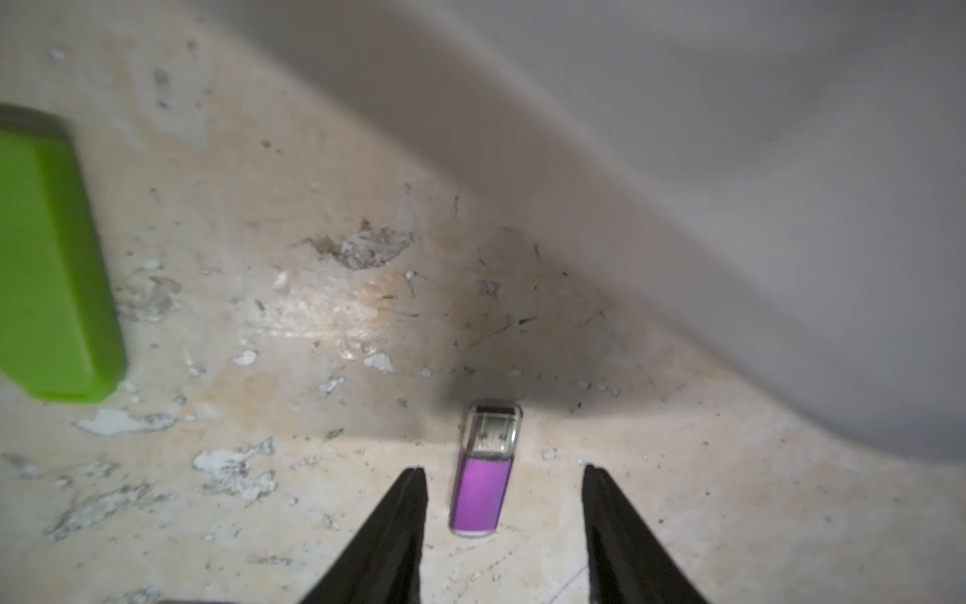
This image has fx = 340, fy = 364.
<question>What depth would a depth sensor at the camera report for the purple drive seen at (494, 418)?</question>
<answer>4 inches.</answer>
